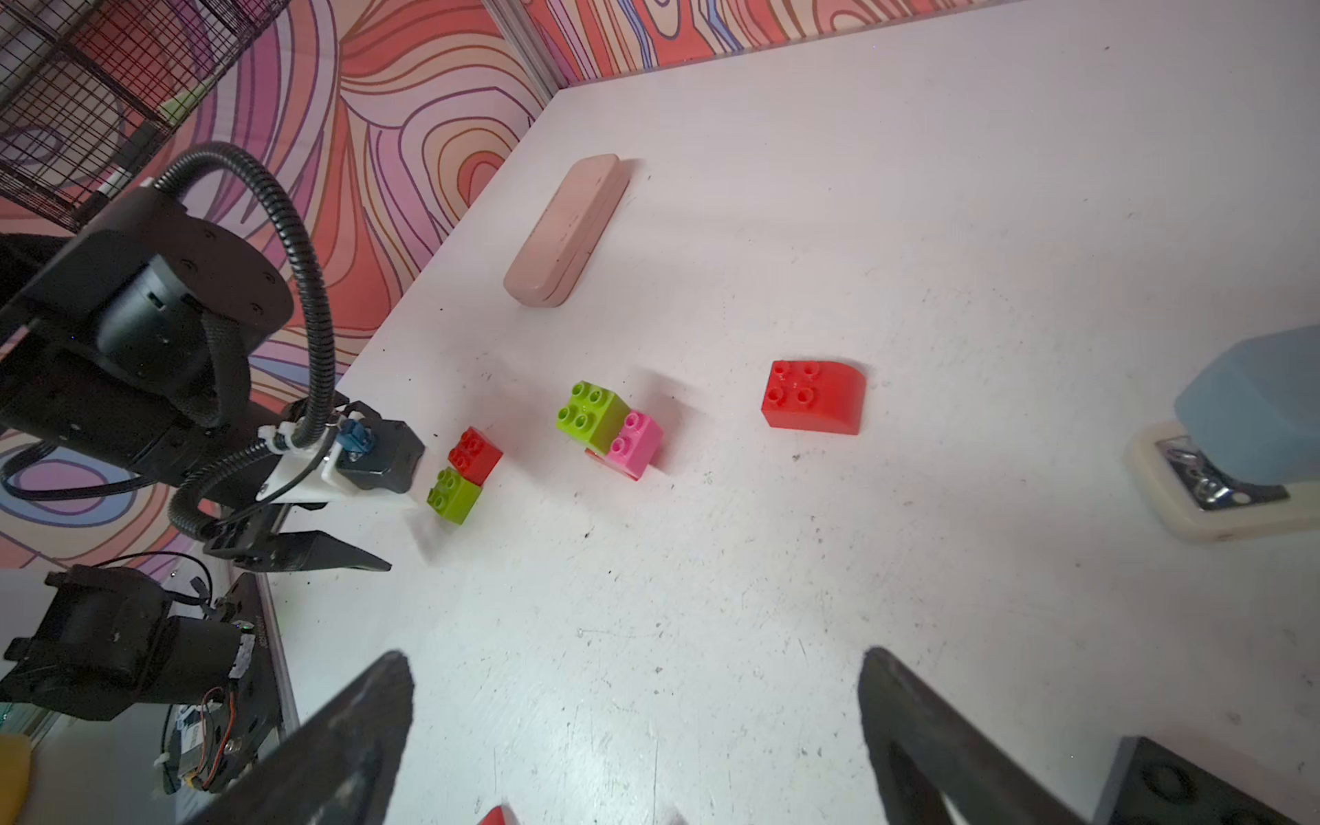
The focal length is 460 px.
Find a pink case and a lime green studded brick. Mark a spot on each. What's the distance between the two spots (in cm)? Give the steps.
Pink case: at (543, 273), depth ≈ 43.2 cm
Lime green studded brick: at (593, 416), depth ≈ 26.8 cm
Difference in the image plane ≈ 13.9 cm
Depth difference = 43.2 - 26.8 = 16.4 cm
Distance = √(difference in the image plane² + depth difference²) = √(13.9² + 16.4²) = 21.5 cm
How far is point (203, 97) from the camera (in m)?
0.488
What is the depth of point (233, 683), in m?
0.412
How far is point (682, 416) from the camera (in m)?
0.314
